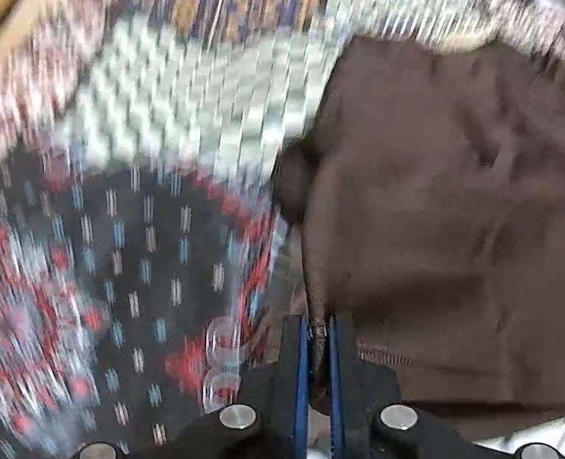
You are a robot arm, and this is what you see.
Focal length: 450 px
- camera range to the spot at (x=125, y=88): 35.4 cm
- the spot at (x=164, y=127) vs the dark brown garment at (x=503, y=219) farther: the spot at (x=164, y=127)
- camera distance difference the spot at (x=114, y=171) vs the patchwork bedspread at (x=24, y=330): 6.9 cm
